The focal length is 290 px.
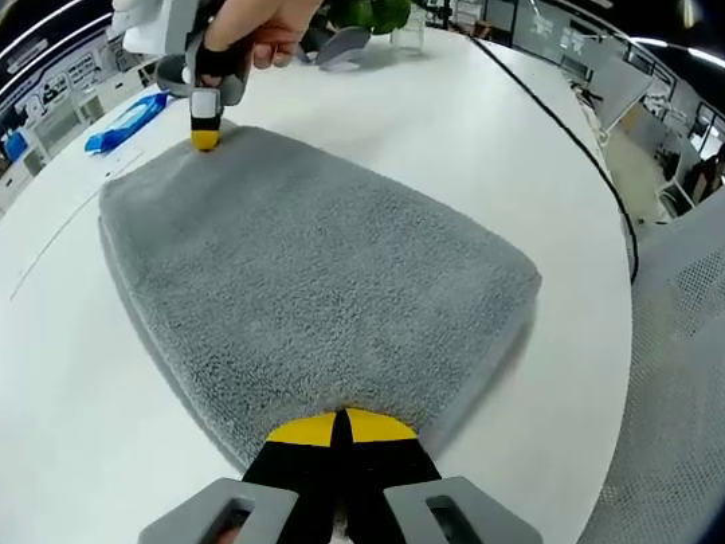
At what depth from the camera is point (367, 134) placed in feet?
0.850

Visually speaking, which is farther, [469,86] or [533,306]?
[469,86]

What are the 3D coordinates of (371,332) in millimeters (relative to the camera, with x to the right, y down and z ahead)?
(4, 27, 125)

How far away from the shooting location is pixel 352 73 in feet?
1.318

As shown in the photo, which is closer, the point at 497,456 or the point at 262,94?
the point at 497,456

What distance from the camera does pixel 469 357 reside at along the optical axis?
0.389ft

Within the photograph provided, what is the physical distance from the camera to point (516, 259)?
0.491 feet

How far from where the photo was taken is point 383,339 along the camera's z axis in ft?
0.403

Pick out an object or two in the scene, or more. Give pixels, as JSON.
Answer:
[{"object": "white bench", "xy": [54, 399]}]

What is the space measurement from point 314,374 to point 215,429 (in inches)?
2.04

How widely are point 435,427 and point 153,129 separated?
520mm

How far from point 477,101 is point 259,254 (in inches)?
15.45

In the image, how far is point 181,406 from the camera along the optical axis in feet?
0.373

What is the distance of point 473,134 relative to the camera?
0.274 meters

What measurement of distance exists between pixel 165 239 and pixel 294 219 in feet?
0.292

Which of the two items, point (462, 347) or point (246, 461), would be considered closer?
point (246, 461)

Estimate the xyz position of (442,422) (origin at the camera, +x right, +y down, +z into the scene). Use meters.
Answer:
(0.034, 0.063, 0.105)

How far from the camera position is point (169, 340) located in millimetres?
115
